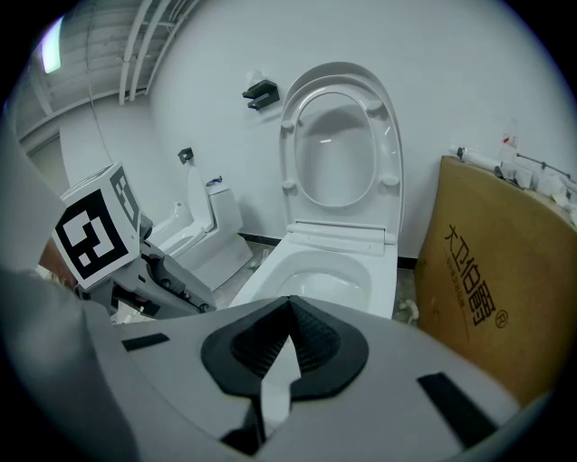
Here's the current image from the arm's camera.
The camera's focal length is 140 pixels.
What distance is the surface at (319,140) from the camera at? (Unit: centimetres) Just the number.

39.5

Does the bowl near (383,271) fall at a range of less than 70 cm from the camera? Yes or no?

Yes

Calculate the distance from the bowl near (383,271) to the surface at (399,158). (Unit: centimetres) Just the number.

27.8

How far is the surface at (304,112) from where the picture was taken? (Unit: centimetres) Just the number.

36.9

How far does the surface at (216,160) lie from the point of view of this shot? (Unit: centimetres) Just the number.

105.0

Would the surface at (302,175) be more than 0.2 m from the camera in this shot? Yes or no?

Yes

